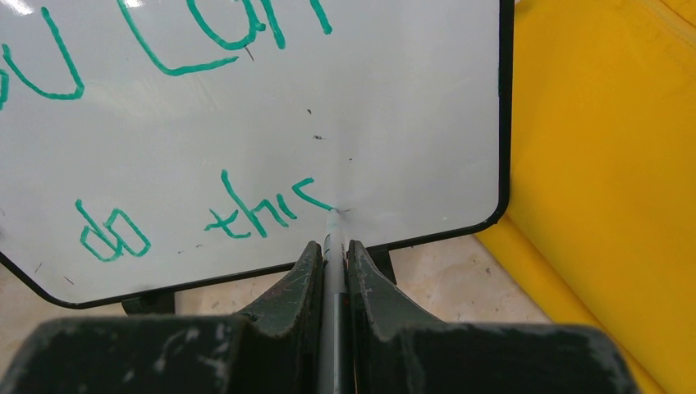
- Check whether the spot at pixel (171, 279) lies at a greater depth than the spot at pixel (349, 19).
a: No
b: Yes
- b
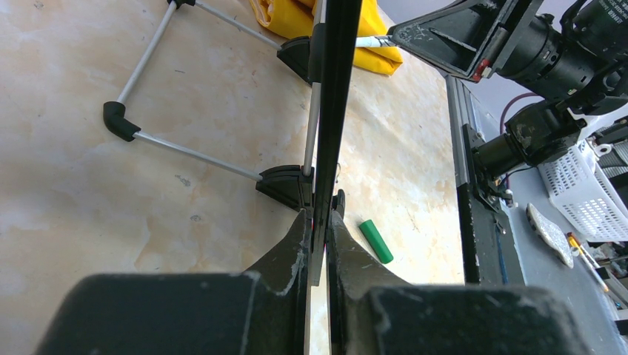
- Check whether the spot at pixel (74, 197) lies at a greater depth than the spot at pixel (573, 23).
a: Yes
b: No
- b
